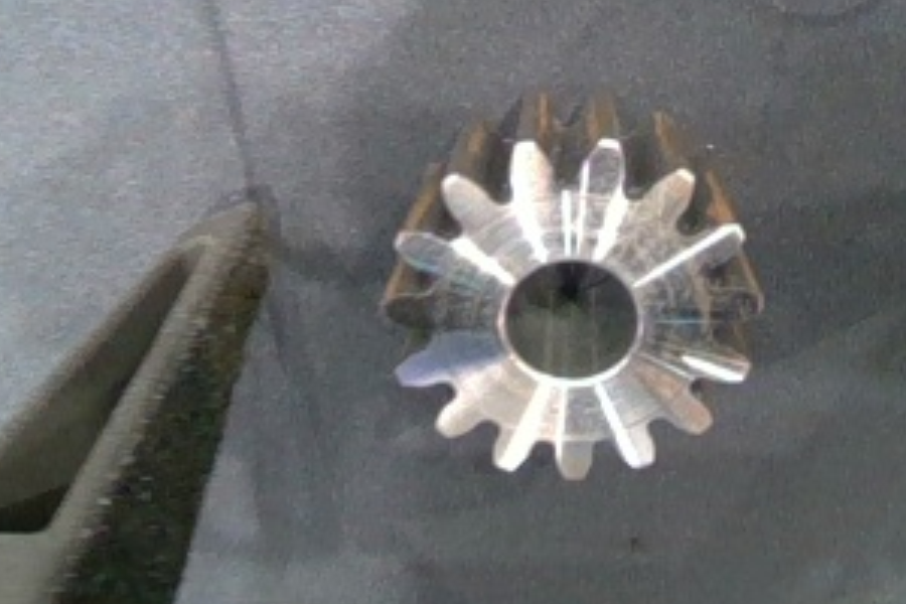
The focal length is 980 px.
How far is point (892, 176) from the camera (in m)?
0.128
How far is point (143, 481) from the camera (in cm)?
8.7
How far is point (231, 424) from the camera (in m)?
0.145
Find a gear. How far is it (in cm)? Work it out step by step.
Location: (575, 282)
Edges: (399, 255), (740, 320)
Size in pixels = sqrt((740 - 399)**2 + (320 - 255)**2) = 347 px
Real size ~ 3.9 cm
Distance from the camera = focal length * real size / size in pixels = 980 * 3.9 / 347 = 11.0 cm
